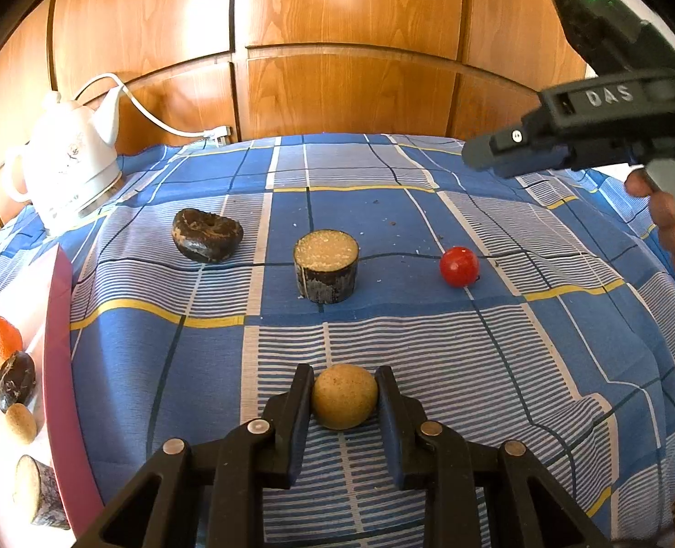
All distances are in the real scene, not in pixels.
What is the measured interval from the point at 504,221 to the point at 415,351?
19.4 cm

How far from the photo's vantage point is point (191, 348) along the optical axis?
4.93 inches

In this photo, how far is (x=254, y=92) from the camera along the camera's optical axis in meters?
0.379

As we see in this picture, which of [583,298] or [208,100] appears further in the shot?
[208,100]

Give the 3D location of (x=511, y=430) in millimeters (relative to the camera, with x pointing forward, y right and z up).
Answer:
(96, 81, -70)

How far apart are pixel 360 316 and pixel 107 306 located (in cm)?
14.9

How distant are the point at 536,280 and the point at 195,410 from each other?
23.7 cm

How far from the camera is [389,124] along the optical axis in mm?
454

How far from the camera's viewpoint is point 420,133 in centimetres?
47.3

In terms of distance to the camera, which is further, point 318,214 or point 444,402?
point 318,214

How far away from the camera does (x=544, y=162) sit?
0.350ft

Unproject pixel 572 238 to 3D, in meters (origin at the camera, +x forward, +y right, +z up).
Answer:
(0.241, 0.273, 0.050)

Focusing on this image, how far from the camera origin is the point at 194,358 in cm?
12.1

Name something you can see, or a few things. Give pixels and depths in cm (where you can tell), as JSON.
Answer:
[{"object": "red ball", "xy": [458, 267], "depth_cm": 15.9}, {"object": "dark doughnut-shaped fruit", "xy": [207, 234], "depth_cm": 15.9}, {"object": "blue cloth", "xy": [390, 220], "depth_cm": 22.7}, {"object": "cut cylinder", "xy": [327, 273], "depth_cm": 14.1}, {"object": "kettle", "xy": [72, 165]}, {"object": "tray", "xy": [63, 394]}]

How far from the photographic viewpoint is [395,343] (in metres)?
0.136

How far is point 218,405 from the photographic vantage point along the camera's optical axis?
4.13 inches

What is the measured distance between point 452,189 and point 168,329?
294 millimetres

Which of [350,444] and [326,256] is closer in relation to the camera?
[350,444]
